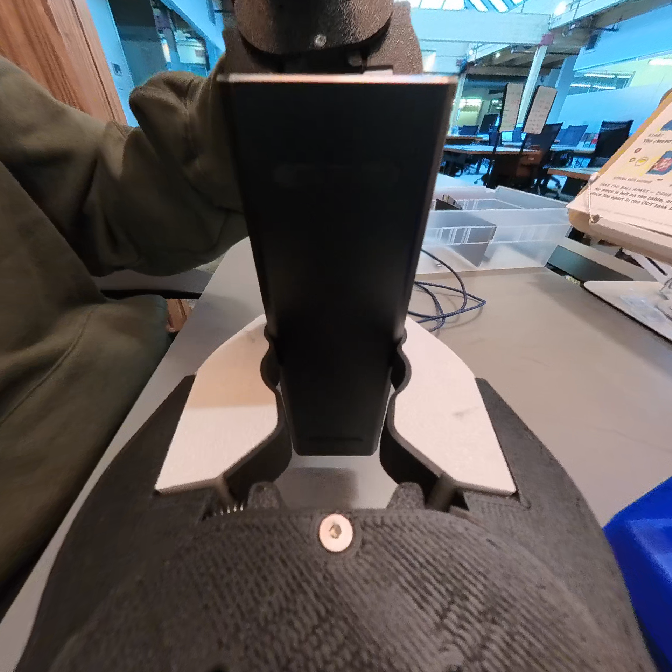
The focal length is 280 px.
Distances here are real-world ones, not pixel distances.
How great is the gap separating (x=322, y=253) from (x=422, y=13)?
7468mm

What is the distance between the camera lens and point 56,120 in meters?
0.267

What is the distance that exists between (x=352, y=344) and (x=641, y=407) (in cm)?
30.5

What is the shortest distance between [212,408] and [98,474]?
0.184 m

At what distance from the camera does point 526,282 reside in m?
0.454

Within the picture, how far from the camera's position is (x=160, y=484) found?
0.061 m

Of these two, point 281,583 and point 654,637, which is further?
point 654,637

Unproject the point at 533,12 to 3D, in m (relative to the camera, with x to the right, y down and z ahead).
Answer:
(3.354, -5.509, 4.795)

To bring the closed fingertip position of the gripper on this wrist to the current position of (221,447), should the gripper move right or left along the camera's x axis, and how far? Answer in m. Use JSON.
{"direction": "left", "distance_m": 0.028}

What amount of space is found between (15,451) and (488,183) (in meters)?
4.098

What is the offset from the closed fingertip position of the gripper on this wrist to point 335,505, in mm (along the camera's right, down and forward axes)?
(-1, 115, 34)

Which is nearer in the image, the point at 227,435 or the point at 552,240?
the point at 227,435

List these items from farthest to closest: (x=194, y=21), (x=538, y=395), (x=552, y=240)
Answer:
(x=194, y=21)
(x=552, y=240)
(x=538, y=395)

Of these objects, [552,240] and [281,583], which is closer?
[281,583]

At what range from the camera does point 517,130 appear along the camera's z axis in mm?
3315

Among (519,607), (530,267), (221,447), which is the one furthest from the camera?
(530,267)

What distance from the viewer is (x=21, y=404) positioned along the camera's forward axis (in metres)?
0.185

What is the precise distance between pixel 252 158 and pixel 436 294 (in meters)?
0.387

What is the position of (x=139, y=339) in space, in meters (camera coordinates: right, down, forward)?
(-0.194, 0.004, 0.277)

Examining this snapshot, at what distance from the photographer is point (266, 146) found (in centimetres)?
6.5

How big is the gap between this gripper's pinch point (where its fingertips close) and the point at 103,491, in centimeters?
10.6

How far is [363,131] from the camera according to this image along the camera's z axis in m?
0.063

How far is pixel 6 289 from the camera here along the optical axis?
0.716ft

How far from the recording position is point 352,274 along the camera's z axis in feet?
0.284

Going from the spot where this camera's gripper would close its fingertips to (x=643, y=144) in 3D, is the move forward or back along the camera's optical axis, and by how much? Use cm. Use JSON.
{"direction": "forward", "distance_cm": 21.1}

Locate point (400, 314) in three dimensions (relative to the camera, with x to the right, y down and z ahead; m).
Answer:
(0.022, -0.008, 0.097)

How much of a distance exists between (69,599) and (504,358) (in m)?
0.336
